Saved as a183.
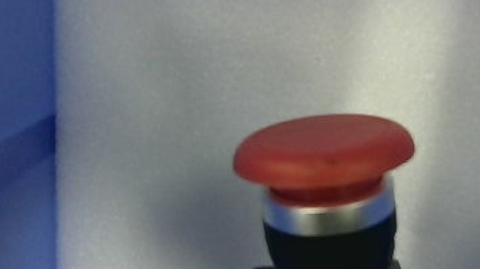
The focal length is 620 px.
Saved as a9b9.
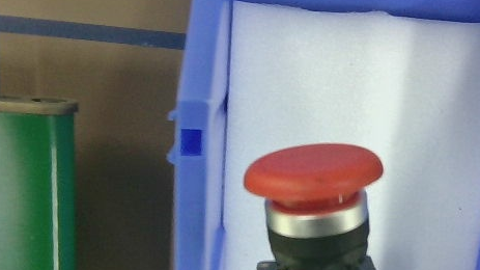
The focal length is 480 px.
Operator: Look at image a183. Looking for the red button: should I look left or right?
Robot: right
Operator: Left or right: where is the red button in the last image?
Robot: right
